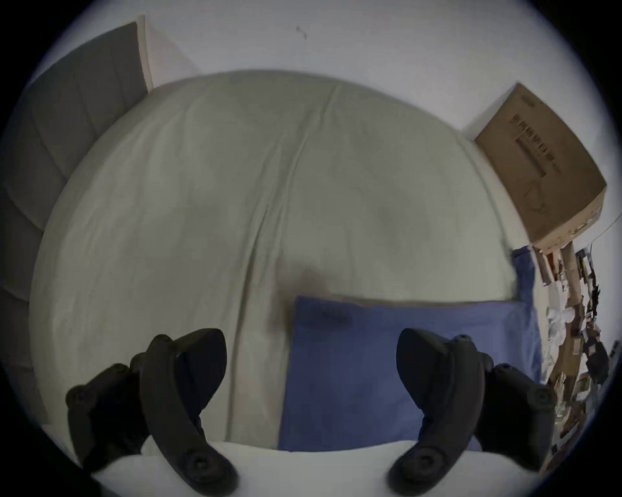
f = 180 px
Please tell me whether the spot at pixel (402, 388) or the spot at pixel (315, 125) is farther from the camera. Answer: The spot at pixel (315, 125)
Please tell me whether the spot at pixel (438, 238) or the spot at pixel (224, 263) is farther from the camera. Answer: The spot at pixel (438, 238)
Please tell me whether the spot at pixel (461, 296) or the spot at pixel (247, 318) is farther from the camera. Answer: The spot at pixel (461, 296)
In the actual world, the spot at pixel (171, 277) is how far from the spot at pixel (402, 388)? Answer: About 241 mm
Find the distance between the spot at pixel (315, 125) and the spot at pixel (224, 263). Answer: About 269 mm
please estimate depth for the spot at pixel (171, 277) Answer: About 137 mm
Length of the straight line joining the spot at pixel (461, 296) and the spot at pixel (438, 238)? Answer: About 85 mm
